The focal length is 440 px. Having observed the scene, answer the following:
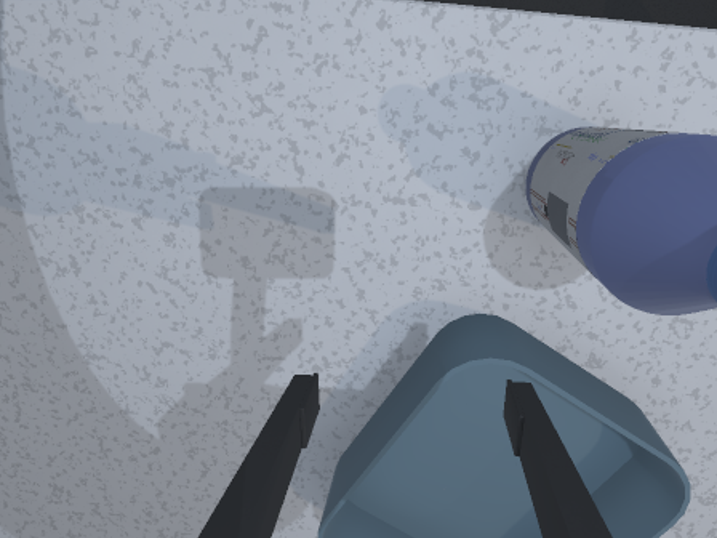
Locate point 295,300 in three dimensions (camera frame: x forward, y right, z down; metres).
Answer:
(0.320, -0.043, 0.022)

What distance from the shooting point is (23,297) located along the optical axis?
0.35 m

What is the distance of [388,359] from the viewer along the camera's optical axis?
0.32 m

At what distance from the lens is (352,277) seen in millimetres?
307

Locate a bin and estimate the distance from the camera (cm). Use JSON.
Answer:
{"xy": [472, 463], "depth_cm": 34.0}

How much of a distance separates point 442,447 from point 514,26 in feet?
0.97

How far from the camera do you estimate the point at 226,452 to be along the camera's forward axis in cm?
37.7

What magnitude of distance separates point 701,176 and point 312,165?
212 millimetres

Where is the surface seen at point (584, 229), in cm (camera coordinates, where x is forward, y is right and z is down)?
(16.1, 8.8, -1.5)

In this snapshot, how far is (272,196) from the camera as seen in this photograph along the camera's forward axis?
0.30 m

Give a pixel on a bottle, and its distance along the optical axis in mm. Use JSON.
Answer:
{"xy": [692, 228], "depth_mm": 122}

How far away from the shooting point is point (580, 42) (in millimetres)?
237

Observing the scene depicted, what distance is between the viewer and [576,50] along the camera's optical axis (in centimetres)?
23.8

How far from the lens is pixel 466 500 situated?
35.3 centimetres

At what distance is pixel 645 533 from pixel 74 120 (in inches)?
18.14

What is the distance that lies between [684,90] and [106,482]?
527 millimetres
